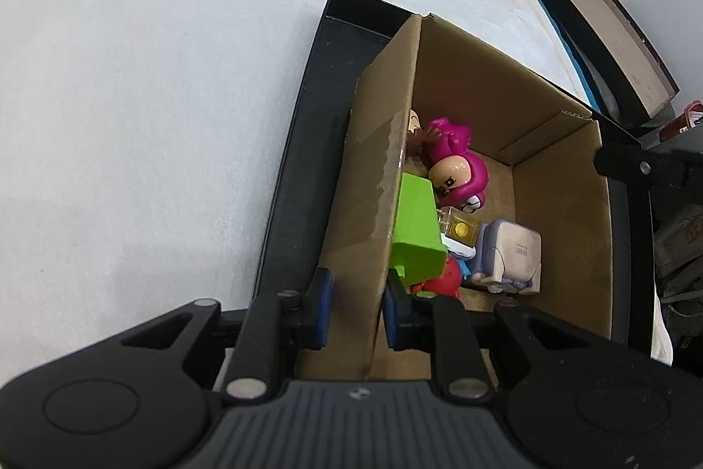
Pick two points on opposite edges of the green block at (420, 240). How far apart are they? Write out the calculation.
Physical size ≈ 5.3 cm
Endpoints: (414, 284), (429, 181)
Size in the image = √((429 - 414)² + (284 - 181)²) = 104 px
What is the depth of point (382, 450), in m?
0.04
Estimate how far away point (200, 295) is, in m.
0.18
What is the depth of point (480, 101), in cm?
22.0
